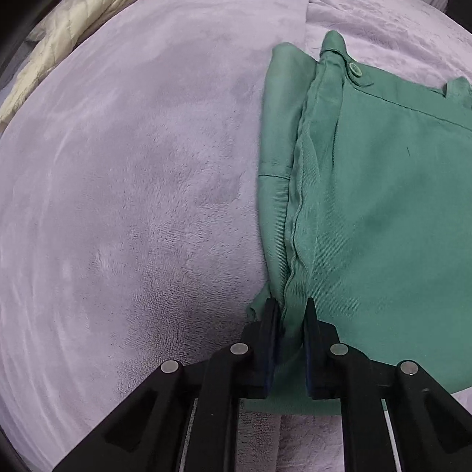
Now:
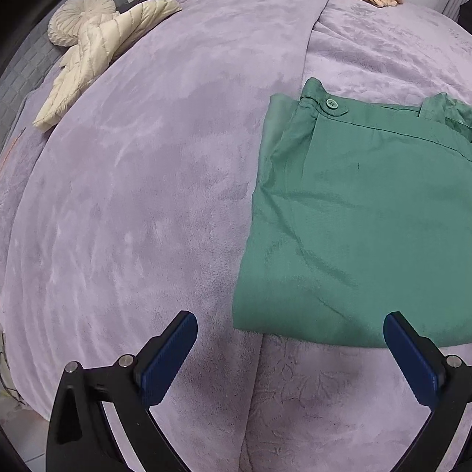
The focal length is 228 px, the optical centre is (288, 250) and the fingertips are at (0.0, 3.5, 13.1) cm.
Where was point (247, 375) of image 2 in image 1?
[267, 461]
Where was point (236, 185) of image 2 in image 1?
[221, 180]
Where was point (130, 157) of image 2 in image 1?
[71, 147]
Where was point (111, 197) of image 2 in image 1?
[47, 206]
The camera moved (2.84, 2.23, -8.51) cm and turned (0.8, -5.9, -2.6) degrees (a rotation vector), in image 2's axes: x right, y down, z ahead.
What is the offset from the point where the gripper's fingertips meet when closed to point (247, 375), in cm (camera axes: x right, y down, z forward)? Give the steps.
In image 1: (267, 461)
Lens distortion: too large to triangulate
Depth ≈ 18.5 cm
Right of the camera ≈ -3.8 cm
Down from the camera ≈ 11.6 cm
Offset = (right, down, depth) - fingertips = (-3.8, 11.6, 18.5) - (0.0, 3.5, 13.1) = (-3.8, 8.1, 5.4) cm
Between the fingers? no
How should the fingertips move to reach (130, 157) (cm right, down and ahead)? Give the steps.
In image 1: (71, 147)
Lens distortion: too large to triangulate
Depth ≈ 21.0 cm
Right of the camera ≈ -19.2 cm
Down from the camera ≈ -11.2 cm
Offset = (right, down, depth) - fingertips = (-19.2, -11.2, 21.0) - (0.0, 3.5, 13.1) = (-19.2, -14.7, 7.9) cm
Between the fingers? no
